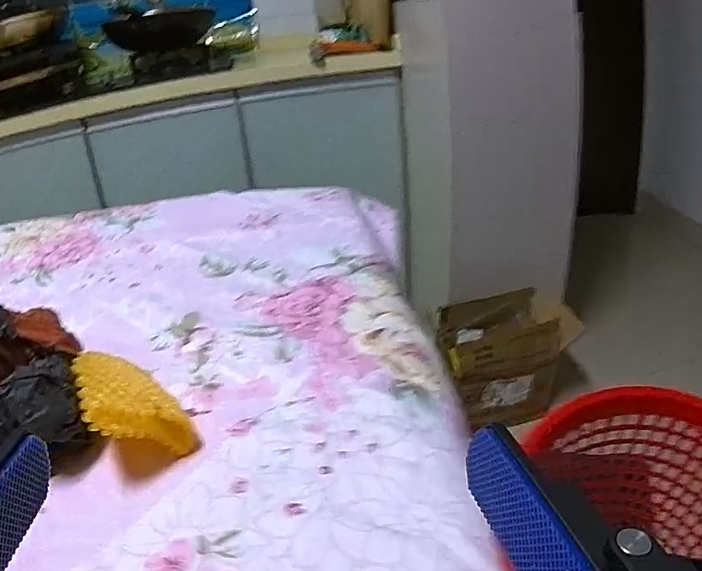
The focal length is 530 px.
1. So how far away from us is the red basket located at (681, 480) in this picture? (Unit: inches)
11.7 in.
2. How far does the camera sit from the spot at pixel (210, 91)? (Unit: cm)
109.5 cm.
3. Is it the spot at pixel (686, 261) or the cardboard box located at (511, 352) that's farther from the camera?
The spot at pixel (686, 261).
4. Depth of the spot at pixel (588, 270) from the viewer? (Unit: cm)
177.1 cm.
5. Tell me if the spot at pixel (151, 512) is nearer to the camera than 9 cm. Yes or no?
No.
